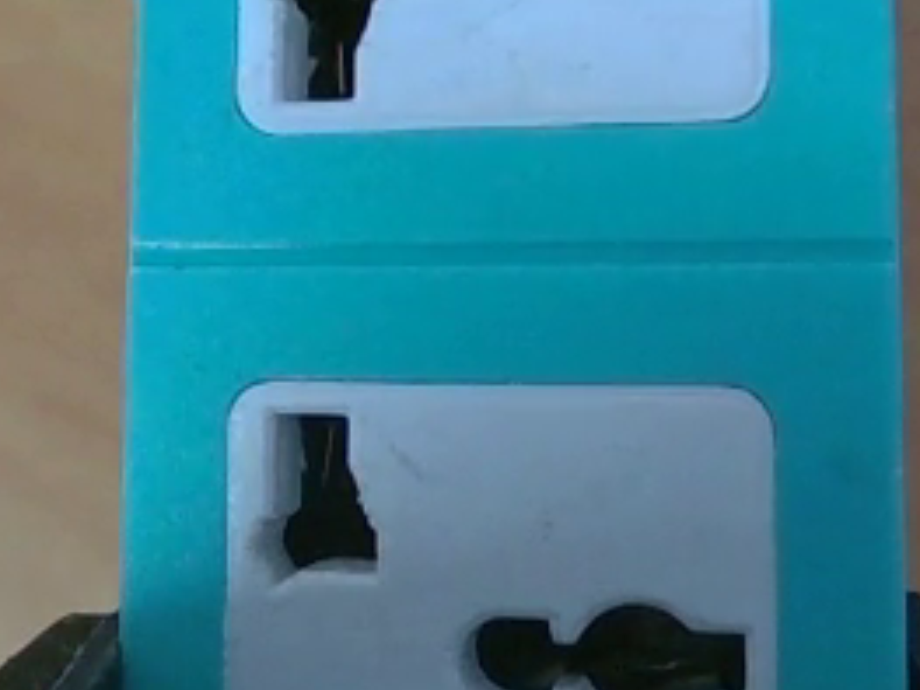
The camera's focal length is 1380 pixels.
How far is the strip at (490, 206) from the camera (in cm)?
8.7
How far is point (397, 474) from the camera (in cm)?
8.4
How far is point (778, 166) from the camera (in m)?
0.082
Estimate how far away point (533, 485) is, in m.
0.082
